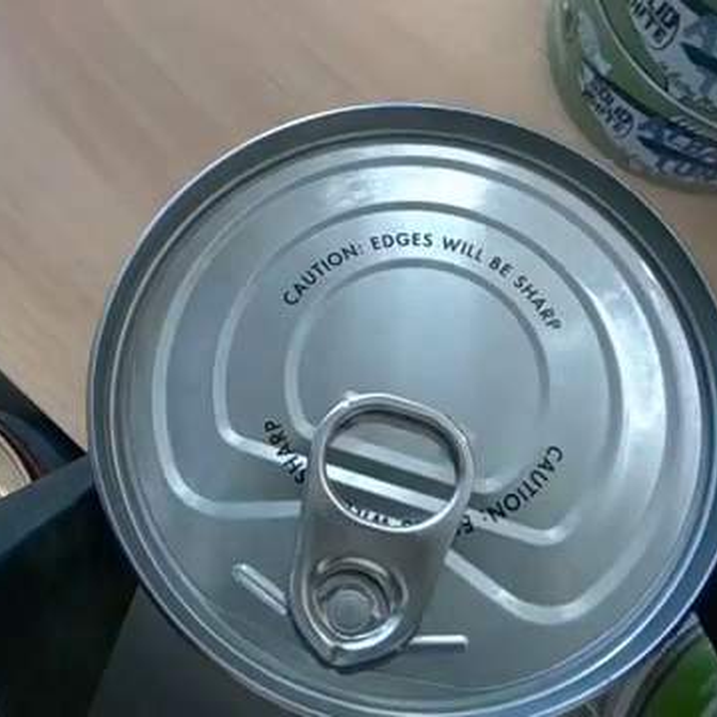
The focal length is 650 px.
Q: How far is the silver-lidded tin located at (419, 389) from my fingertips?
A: 2.8 cm, roughly.
